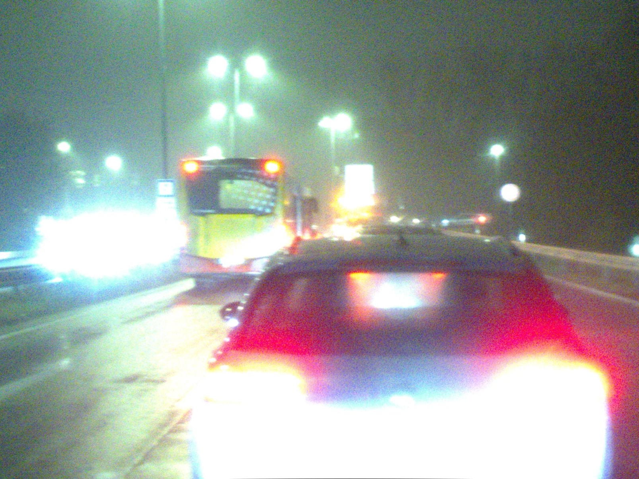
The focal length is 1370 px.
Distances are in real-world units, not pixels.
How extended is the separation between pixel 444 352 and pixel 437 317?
7.5 inches

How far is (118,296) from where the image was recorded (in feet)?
94.1

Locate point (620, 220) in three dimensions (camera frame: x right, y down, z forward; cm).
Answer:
(1205, -77, 5458)

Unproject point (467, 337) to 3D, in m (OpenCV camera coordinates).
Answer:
(0.55, 0.37, 5.12)

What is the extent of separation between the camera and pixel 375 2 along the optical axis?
5163 mm

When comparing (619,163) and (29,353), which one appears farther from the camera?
(619,163)

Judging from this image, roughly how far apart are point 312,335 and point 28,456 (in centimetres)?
456

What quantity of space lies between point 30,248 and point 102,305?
4458 cm

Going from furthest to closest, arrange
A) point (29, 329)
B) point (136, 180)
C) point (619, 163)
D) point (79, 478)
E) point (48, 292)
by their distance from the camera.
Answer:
1. point (619, 163)
2. point (136, 180)
3. point (48, 292)
4. point (29, 329)
5. point (79, 478)

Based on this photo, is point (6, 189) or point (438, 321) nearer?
point (438, 321)

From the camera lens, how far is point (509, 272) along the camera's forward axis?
5438 mm

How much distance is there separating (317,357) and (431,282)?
22.8 inches

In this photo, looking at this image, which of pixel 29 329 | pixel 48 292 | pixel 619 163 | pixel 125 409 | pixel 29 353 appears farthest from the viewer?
pixel 619 163

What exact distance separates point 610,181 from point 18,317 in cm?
4093

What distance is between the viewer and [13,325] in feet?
68.5

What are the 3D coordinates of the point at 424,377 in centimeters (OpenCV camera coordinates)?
(39, 51, 506)

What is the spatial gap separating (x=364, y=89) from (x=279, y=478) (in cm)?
147

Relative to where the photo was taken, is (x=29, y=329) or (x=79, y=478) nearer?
(x=79, y=478)

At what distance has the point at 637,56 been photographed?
4816 centimetres

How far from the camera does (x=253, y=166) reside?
31466mm

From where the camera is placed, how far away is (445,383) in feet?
16.5

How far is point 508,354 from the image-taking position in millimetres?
5099

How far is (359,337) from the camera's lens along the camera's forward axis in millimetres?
5073
